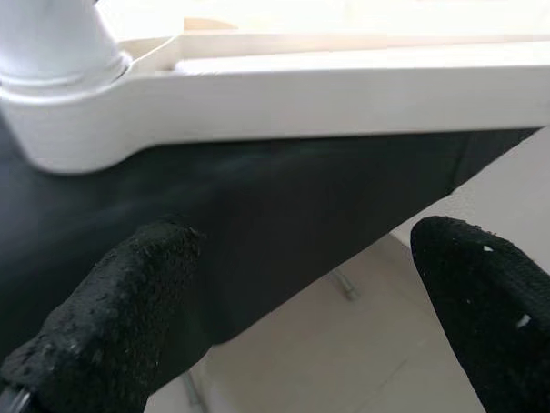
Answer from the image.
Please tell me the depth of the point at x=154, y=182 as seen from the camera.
6 inches.
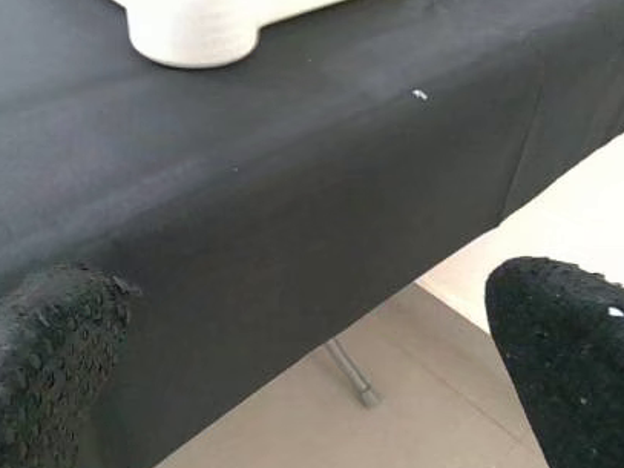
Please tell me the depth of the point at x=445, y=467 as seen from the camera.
35 inches.
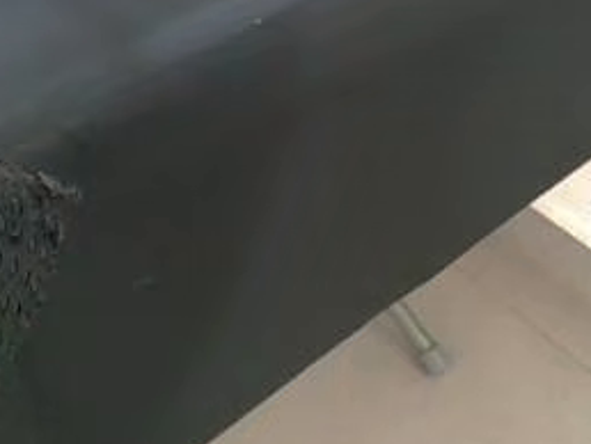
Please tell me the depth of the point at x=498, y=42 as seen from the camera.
10 inches.
